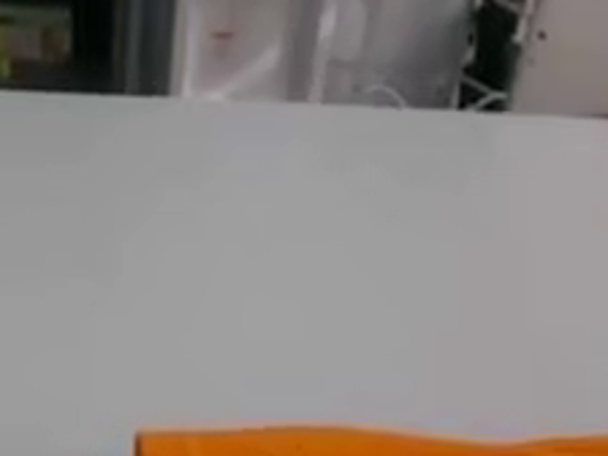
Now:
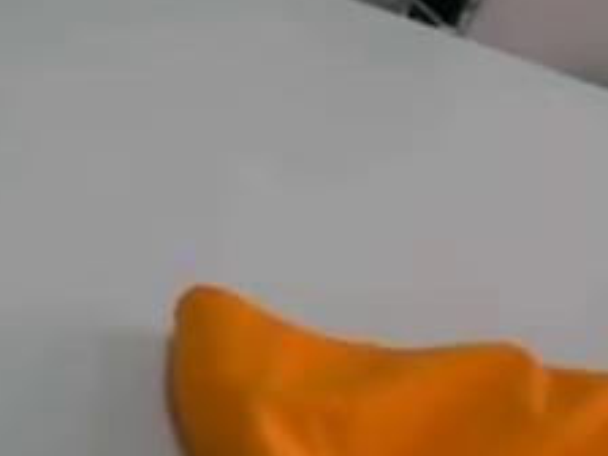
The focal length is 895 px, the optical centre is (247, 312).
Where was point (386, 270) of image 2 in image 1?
[366, 336]
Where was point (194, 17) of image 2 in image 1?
[186, 162]
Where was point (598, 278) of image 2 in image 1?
[589, 298]
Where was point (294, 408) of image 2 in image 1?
out of view
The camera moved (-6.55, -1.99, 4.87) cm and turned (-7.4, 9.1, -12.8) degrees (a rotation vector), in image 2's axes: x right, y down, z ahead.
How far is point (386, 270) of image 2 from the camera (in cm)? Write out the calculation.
In image 1: (366, 336)
Lens distortion: small
Without the rotation = (366, 336) rotated by (7.4, -9.1, 12.8) degrees = (229, 231)
Parallax in x = 229 − 386 = -157 px
Pixels from centre = 229 − 247 = -18 px
Depth = (focal length × move right − pixels from centre × move ahead) ÷ parallax = (895 × (-6.55) − (-18) × 4.87) ÷ (-157) = (-5862.25 − (-87.66)) ÷ (-157) = -5774.59 ÷ (-157) = 36.8 cm
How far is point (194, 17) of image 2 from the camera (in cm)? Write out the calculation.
In image 1: (186, 162)
Lens distortion: small
Without the rotation = (186, 162) rotated by (7.4, -9.1, 12.8) degrees = (88, 9)
Parallax in x = 88 − 194 = -106 px
Pixels from centre = 88 − 247 = -159 px
Depth = (focal length × move right − pixels from centre × move ahead) ÷ parallax = (895 × (-6.55) − (-159) × 4.87) ÷ (-106) = (-5862.25 − (-774.33)) ÷ (-106) = -5087.92 ÷ (-106) = 48.0 cm
